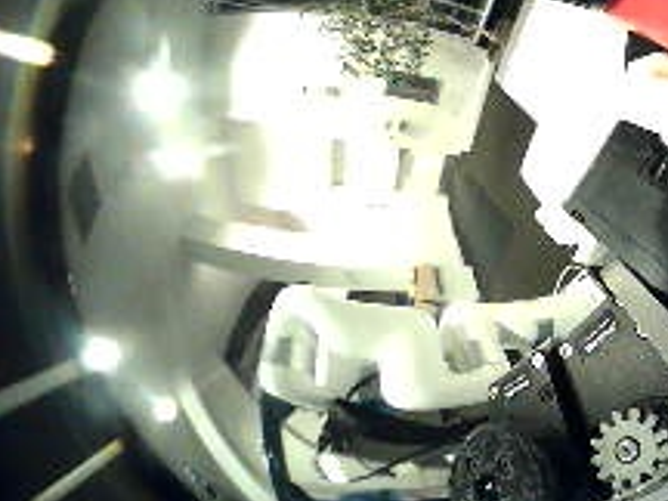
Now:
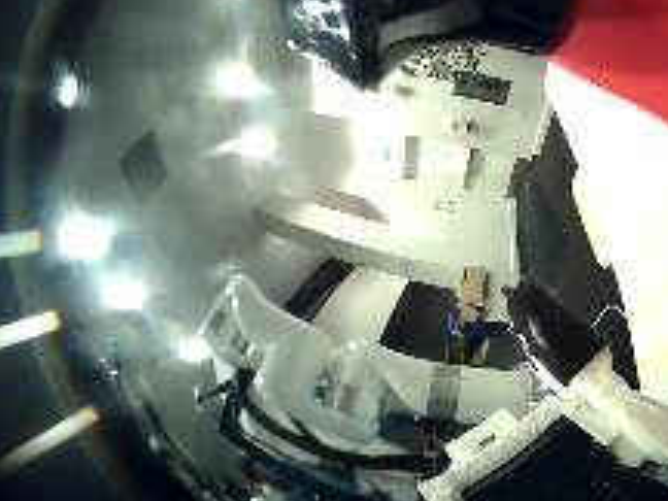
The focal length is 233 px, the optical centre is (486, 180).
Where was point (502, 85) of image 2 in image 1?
[434, 84]
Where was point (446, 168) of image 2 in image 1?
[375, 171]
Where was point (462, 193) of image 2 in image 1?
[393, 194]
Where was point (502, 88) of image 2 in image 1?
[434, 87]
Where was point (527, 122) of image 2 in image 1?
[457, 120]
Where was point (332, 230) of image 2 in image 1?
[265, 248]
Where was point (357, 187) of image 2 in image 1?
[280, 200]
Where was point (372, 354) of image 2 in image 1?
[479, 306]
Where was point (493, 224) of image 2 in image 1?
[428, 222]
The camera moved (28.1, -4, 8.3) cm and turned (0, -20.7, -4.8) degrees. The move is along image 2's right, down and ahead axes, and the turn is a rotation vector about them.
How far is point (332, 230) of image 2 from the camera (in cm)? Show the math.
In image 1: (265, 248)
Lens distortion: too large to triangulate
Estimated depth ~ 307.1 cm
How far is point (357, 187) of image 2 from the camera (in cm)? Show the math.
In image 1: (280, 200)
Lens distortion: too large to triangulate
Estimated depth ~ 396.3 cm
